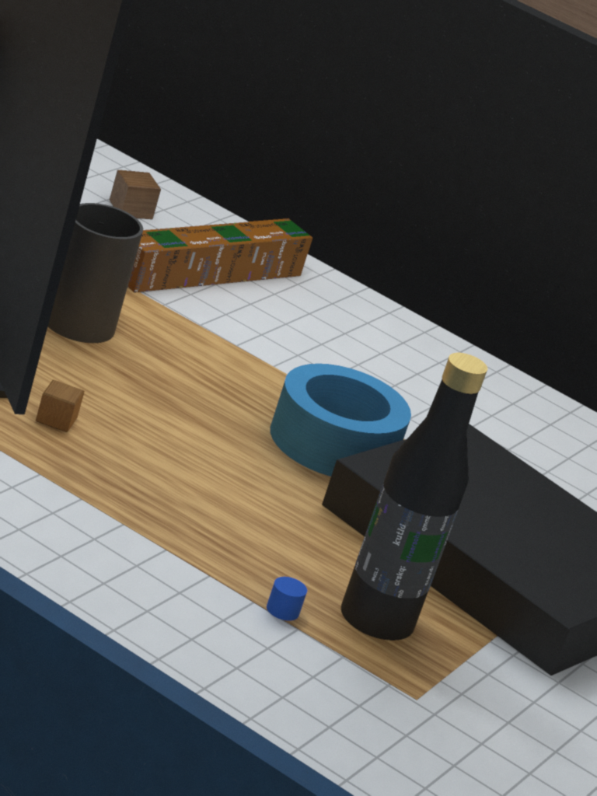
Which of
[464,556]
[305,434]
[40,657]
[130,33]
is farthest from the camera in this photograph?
[130,33]

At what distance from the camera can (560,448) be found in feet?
7.33

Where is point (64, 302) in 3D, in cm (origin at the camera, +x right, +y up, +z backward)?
(-20.5, 8.4, -213.9)

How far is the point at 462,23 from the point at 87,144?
84.0 cm

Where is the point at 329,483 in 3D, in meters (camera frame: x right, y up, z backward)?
(0.025, -0.071, -2.011)

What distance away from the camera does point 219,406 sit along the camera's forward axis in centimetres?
212.0

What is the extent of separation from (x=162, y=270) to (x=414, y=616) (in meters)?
0.54

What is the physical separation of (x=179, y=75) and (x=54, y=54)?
894 millimetres

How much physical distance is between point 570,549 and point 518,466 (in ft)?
0.40

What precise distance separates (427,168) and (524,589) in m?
0.74

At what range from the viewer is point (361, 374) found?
7.026 feet

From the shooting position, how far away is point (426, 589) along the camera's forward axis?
6.112ft

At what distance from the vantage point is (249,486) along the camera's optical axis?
2.02 meters

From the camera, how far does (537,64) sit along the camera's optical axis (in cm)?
242.7

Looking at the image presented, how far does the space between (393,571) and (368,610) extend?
0.137 feet

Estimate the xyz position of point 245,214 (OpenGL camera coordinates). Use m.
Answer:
(-0.058, 0.200, -2.666)

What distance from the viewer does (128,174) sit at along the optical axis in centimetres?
241.0

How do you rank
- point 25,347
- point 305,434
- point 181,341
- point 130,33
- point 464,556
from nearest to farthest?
point 25,347 < point 464,556 < point 305,434 < point 181,341 < point 130,33

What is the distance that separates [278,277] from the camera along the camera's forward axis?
93.70 inches

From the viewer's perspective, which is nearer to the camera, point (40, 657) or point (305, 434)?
point (40, 657)

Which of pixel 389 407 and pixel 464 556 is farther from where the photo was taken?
pixel 389 407

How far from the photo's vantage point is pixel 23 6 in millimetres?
1848

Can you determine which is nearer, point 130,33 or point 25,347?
point 25,347
